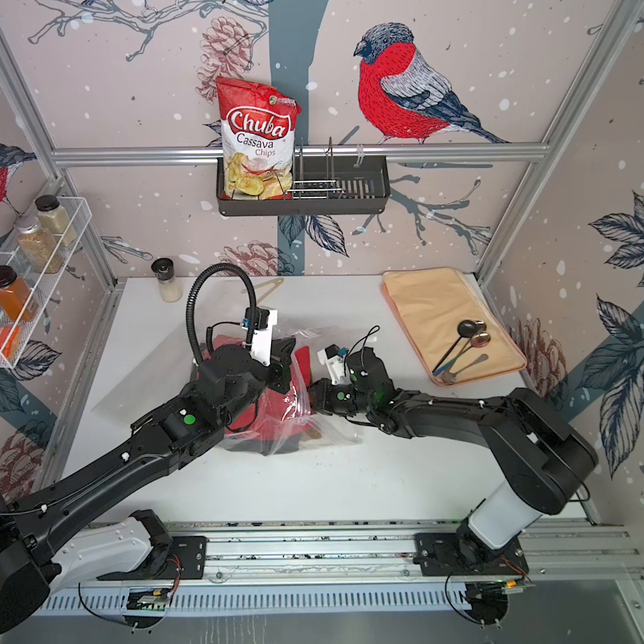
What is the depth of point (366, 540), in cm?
77.8
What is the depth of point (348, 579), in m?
0.726
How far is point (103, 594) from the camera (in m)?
0.714
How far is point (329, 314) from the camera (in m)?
1.168
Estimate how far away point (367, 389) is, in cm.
71.9
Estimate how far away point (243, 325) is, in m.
0.588
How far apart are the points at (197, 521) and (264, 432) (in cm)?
23.3
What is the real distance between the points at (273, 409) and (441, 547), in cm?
41.4
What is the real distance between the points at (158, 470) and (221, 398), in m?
0.119
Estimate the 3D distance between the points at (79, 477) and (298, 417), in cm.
39.9
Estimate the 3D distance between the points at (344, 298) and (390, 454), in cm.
47.8
